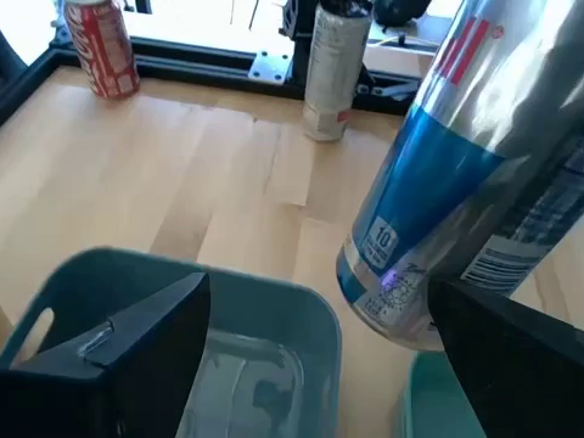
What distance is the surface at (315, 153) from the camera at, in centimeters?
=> About 48.3 cm.
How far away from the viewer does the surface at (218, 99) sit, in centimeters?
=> Roughly 53.7 cm from the viewpoint.
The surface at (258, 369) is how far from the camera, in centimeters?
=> It's 31.3 cm away.
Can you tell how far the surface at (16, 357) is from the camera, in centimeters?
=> It's roughly 23.9 cm from the lens.
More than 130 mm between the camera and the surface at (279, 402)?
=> Yes.
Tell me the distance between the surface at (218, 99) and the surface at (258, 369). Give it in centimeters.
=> My estimate is 37.0 cm.
